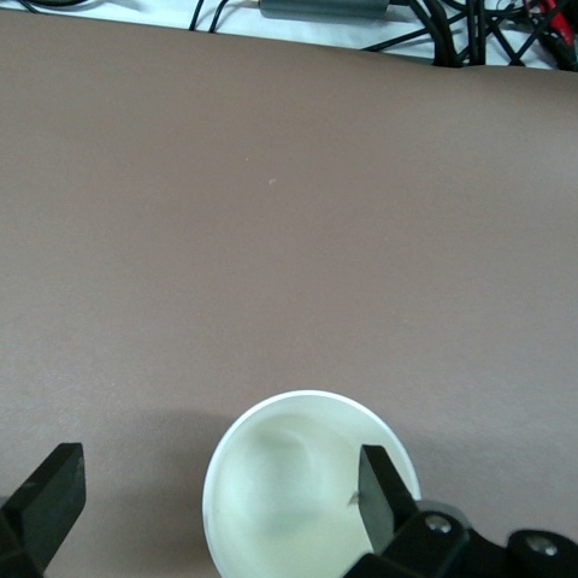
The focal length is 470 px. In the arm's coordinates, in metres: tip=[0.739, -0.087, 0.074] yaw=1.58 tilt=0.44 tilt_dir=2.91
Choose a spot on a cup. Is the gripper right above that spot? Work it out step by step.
Cup: pixel (279, 508)
Where the gripper would land: (218, 469)
Offset right in the picture ≈ 0.031 m
Offset up in the picture ≈ -0.019 m
Picture right, in the arm's axes = (cos(yaw), sin(yaw)) = (cos(1.58), sin(1.58)) = (-0.009, 1.000)
Picture up, in the arm's axes = (-sin(yaw), cos(yaw)) = (-1.000, -0.009)
Move = offset right × picture right + offset up × picture up = 0.031 × (-0.009, 1.000) + (-0.019) × (-1.000, -0.009) = (0.019, 0.031) m
Target = tip + move = (0.739, -0.087) + (0.019, 0.031) = (0.758, -0.056) m
Distance to move = √(0.019² + 0.031²) = 0.036 m
Lined up (within 0.02 m)? 0.036 ≥ 0.02, so no
